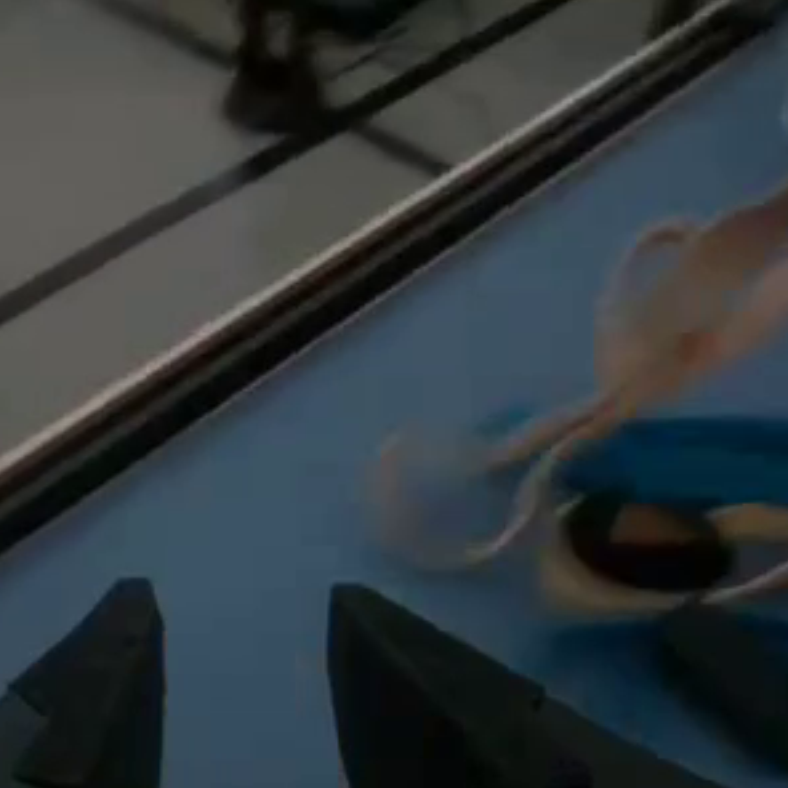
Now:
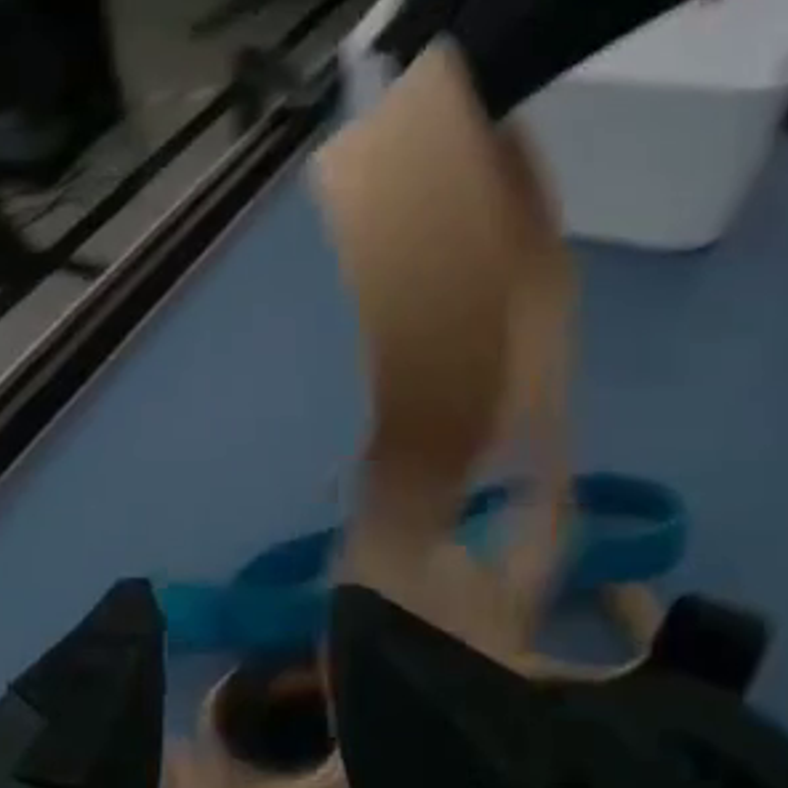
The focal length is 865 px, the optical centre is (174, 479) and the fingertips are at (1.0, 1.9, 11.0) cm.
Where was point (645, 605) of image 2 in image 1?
out of view
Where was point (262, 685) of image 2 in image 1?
[608, 517]
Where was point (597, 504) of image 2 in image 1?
out of view
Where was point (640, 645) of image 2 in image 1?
out of view
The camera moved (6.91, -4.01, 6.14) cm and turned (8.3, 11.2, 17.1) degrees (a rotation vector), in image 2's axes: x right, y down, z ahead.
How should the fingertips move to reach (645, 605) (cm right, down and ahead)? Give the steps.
In image 1: out of view, so can't triangulate
Estimated depth ≈ 27.3 cm
Right of the camera = (x - centre x) · depth / focal length = (645 - 174) · 27.3 / 865 = 14.9 cm
Down from the camera = (y - centre y) · depth / focal length = (605 - 479) · 27.3 / 865 = 4.0 cm
From the fingertips = (right, down, depth) - fingertips = (14.9, 4.0, 27.3) - (1.0, 1.9, 11.0) = (13.9, 2.1, 16.3) cm
Between the fingers? no
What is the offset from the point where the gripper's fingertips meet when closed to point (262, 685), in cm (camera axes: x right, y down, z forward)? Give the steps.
In image 1: (608, 517)
Lens distortion: small
Corrected for the turn = (608, 517) rotated by (-8.3, -11.2, -17.1) degrees = (428, 538)
Disparity in x = 428 - 262 = 166 px
Pixels from centre = 428 - 174 = 254 px
Depth = (focal length · move right - pixels from centre · move ahead) / disparity = (865 · 6.91 - 254 · 6.14) / 166 = (5977.15 - 1559.56) / 166 = 4417.59 / 166 = 26.6 cm
Right of the camera = (x - centre x) · depth / focal length = (262 - 174) · 26.6 / 865 = 2.7 cm
Down from the camera = (y - centre y) · depth / focal length = (685 - 479) · 26.6 / 865 = 6.3 cm
From the fingertips = (right, down, depth) - fingertips = (2.7, 6.3, 26.6) - (1.0, 1.9, 11.0) = (1.7, 4.4, 15.6) cm
Between the fingers? no
